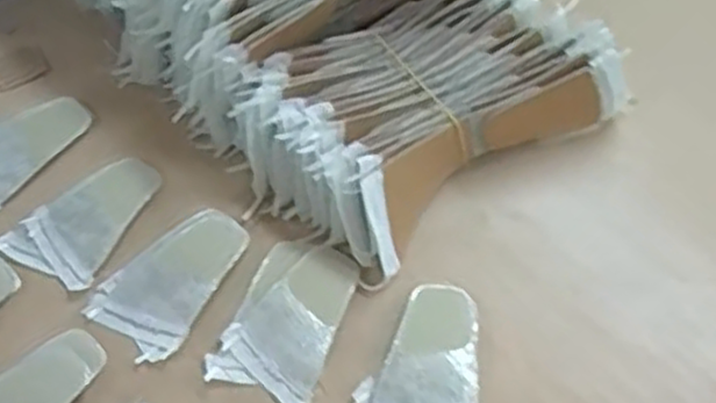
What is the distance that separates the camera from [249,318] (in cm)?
46.2

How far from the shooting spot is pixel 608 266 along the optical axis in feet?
1.63

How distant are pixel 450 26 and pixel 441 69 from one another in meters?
0.03

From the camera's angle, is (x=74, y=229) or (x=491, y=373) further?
(x=74, y=229)

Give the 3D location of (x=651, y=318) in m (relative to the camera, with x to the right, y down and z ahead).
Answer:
(0.166, 0.067, 0.478)

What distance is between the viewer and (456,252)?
0.49 metres

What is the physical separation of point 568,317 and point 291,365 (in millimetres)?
161

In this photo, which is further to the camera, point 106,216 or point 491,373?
point 106,216

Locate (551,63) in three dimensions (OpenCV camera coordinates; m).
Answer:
(0.116, -0.083, 0.509)

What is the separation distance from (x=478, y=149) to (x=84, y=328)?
10.34 inches

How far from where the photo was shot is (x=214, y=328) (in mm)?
461

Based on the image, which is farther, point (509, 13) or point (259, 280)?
point (509, 13)

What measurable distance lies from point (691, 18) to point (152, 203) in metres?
0.40

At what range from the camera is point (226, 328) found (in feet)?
1.51

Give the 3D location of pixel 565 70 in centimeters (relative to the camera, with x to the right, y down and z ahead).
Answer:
(12.3, -7.8, 50.3)

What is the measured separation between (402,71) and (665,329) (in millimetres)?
217

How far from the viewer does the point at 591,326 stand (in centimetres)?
47.3

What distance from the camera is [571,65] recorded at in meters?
0.50

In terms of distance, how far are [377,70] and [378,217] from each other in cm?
10.6

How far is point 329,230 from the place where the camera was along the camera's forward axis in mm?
499

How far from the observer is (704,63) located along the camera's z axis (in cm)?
59.3
